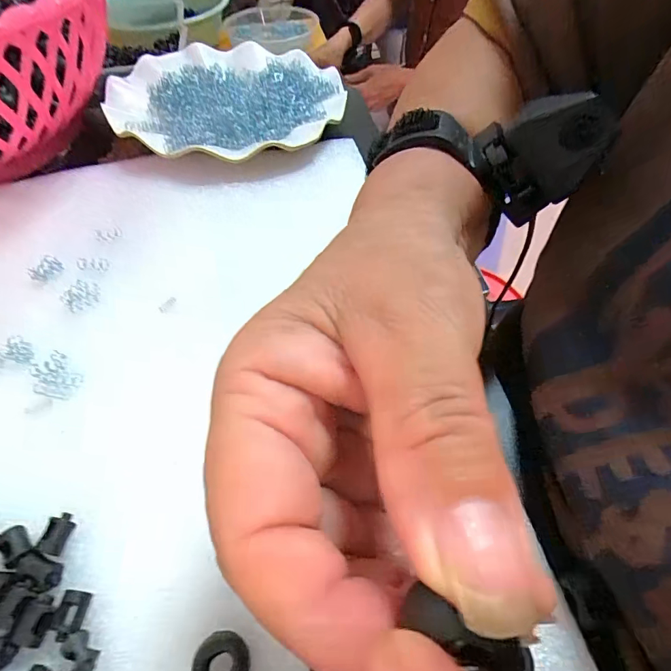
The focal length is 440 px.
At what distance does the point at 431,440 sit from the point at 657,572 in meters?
0.102

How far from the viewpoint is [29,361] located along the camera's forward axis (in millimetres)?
216

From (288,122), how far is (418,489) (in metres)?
0.333

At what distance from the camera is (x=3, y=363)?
218 millimetres

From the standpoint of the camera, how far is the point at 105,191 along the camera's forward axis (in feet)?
0.985

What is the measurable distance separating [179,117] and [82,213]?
0.114 meters

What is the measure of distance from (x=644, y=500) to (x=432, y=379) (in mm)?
105

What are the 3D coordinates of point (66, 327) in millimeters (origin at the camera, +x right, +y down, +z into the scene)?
(-140, -4, 229)

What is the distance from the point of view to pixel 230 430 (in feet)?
0.292

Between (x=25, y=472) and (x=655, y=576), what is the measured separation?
9.12 inches

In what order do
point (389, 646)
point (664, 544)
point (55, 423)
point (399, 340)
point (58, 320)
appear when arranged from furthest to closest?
point (58, 320) → point (55, 423) → point (664, 544) → point (399, 340) → point (389, 646)

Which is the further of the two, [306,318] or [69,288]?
[69,288]

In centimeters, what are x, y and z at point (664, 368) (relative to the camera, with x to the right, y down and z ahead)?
(11.1, 1.1, 14.8)

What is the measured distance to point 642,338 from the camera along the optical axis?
0.155m

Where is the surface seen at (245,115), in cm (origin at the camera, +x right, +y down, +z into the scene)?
(-6.9, -17.0, 33.8)

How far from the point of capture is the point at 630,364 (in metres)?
0.160

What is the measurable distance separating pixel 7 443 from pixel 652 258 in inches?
10.61

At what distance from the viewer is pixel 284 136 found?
33.5cm

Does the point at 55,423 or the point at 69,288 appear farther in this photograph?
the point at 69,288

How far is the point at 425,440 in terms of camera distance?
76 millimetres

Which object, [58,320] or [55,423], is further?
[58,320]

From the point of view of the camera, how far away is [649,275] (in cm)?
15.2

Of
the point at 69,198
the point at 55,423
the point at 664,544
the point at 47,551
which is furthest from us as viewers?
the point at 69,198
